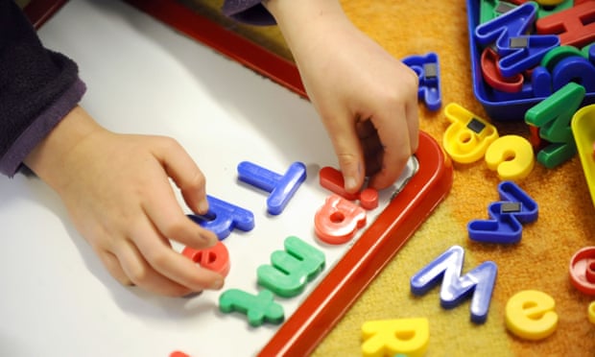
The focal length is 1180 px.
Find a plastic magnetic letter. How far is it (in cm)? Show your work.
Location: (458, 282)
Edge pixels: (420, 270), (490, 294)
Size in pixels = √((490 - 420)² + (294 - 270)²) = 74 px
True size ≈ 3.7 cm
Distance from the camera = focal length × true size / size in pixels = 1180 × 3.7 / 74 = 59.0 cm
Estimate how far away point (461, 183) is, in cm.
64.0
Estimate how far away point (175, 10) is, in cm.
73.4
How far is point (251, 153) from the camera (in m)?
0.65
